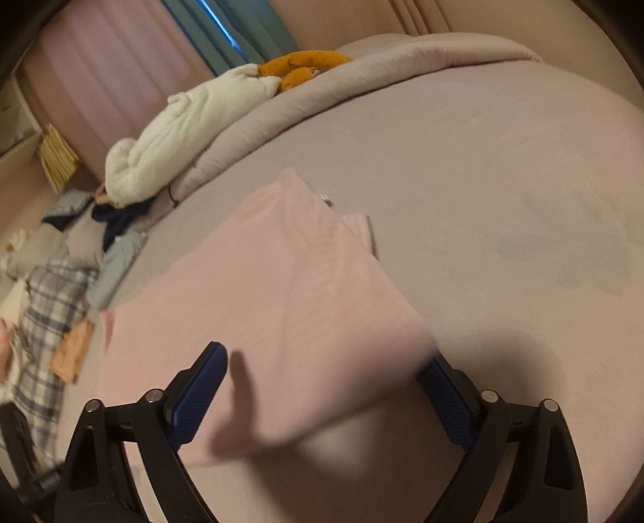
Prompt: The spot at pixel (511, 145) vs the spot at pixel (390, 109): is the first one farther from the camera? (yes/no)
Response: no

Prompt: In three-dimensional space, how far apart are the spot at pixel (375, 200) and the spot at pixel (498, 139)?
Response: 14.8 centimeters

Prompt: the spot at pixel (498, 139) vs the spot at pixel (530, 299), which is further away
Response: the spot at pixel (498, 139)

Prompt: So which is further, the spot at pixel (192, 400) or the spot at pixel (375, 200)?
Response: the spot at pixel (375, 200)

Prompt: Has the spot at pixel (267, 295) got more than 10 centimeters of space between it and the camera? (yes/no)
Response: yes

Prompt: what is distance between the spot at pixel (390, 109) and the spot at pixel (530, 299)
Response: 34.2 centimeters

